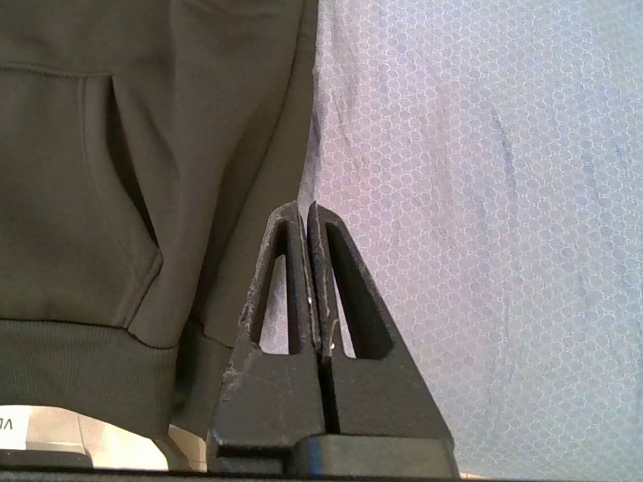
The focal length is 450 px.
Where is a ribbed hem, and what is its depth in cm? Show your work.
Location: (72, 366)
Opposite edges: (50, 405), (61, 322)
Size in pixels = √((61 − 50)² + (405 − 322)²) = 84 px
True size ≈ 5.1 cm
Distance = focal length × true size / size in pixels = 450 × 5.1 / 84 = 27.3 cm
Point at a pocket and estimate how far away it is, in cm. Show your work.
Location: (50, 254)
Opposite edges: (45, 320), (61, 76)
Size in pixels = √((61 − 45)² + (320 − 76)²) = 245 px
True size ≈ 15.2 cm
Distance = focal length × true size / size in pixels = 450 × 15.2 / 245 = 27.9 cm
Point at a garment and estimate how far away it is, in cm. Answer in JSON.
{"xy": [63, 120], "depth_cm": 27.7}
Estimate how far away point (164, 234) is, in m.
0.254
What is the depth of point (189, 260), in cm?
24.2
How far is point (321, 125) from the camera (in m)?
0.281
